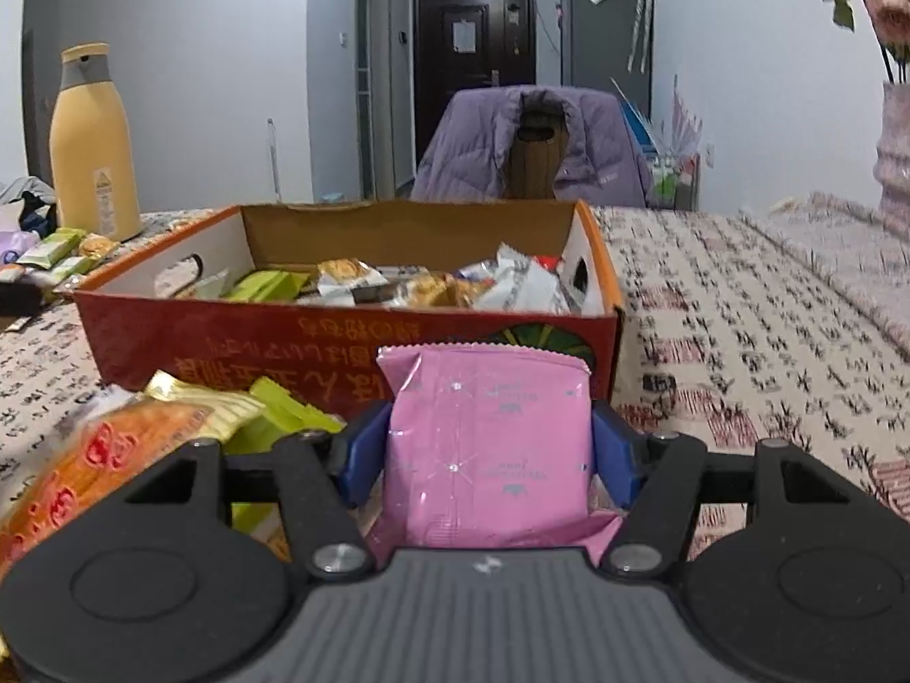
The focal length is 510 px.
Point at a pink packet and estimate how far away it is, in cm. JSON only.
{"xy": [490, 443], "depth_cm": 12.0}
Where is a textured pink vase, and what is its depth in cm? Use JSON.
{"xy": [903, 158], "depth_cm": 46.7}
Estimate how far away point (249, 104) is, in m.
2.55
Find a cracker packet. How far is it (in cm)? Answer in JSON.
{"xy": [114, 446], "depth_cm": 14.3}
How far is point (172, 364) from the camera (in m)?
0.24
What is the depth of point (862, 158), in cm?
76.3
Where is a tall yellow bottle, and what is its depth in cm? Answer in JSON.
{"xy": [88, 134], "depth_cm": 50.9}
